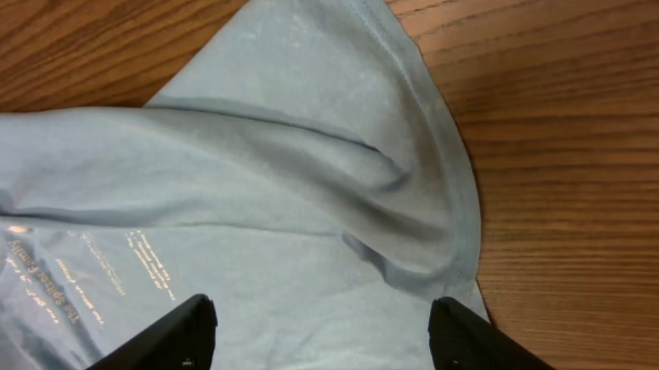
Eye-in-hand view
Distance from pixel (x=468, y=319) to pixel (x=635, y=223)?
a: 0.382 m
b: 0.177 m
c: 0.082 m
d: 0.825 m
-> b
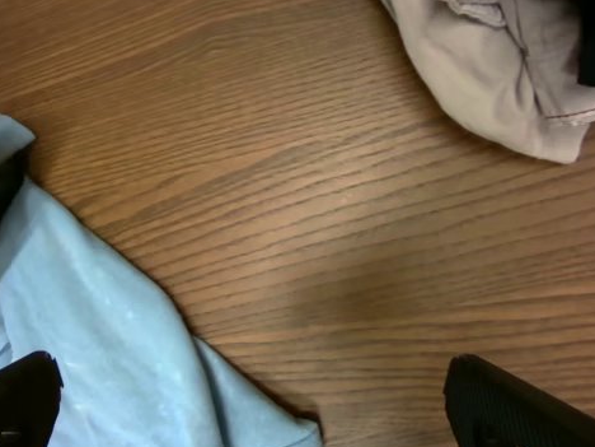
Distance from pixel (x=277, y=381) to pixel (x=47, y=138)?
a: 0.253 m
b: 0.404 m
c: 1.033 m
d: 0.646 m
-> a
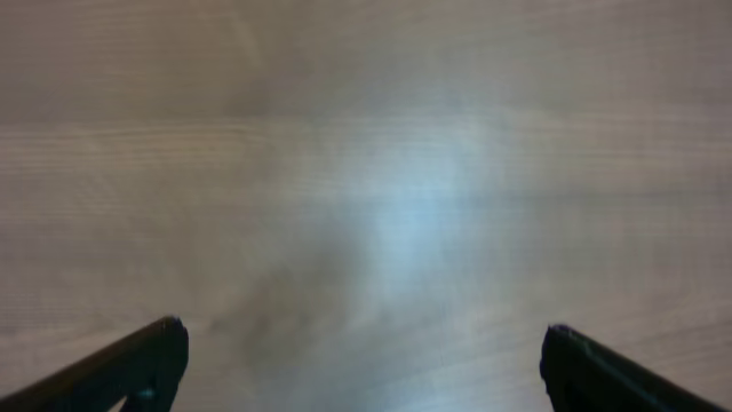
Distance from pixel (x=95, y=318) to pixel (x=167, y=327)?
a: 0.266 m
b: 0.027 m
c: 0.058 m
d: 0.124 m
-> a
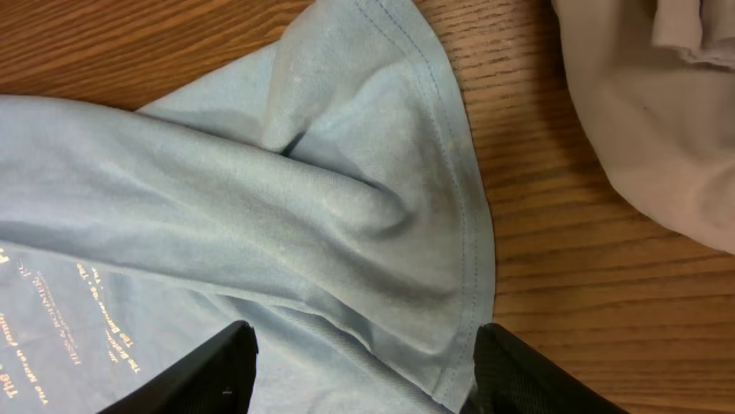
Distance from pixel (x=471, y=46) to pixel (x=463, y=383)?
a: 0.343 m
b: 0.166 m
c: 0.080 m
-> b
